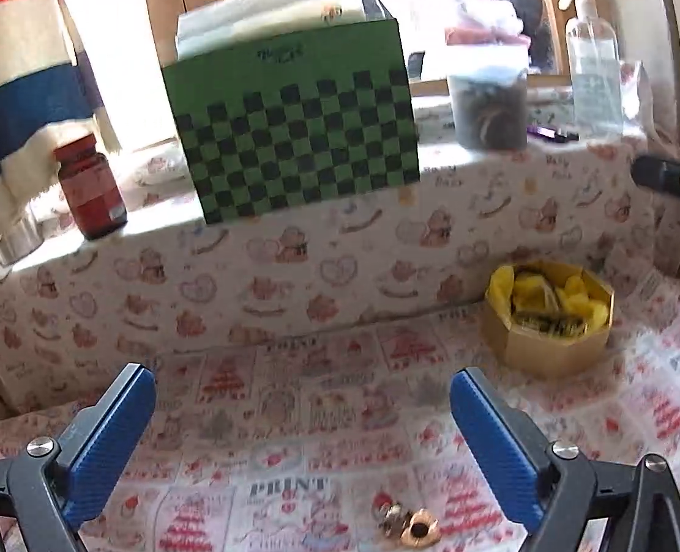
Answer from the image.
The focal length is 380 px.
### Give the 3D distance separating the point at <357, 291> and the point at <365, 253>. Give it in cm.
Roughly 4.1 cm.

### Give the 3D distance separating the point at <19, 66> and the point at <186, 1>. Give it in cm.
Roughly 22.4 cm.

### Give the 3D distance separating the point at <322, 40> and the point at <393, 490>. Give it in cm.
Roughly 29.8 cm.

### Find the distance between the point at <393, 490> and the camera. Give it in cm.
Roughly 20.9 cm.

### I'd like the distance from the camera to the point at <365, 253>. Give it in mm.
Roughly 335 mm.

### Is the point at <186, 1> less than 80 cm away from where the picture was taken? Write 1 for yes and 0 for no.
1

